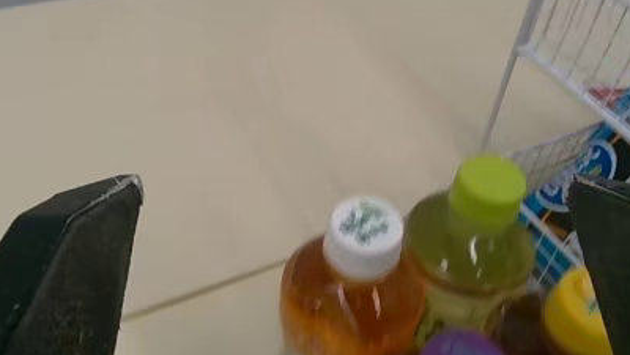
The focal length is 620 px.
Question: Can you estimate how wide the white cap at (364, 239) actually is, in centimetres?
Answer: 3 cm

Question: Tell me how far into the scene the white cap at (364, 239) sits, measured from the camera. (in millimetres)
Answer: 230 mm

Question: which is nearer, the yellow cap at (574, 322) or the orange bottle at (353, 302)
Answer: the yellow cap

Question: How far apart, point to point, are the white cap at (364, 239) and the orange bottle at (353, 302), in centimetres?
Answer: 3 cm

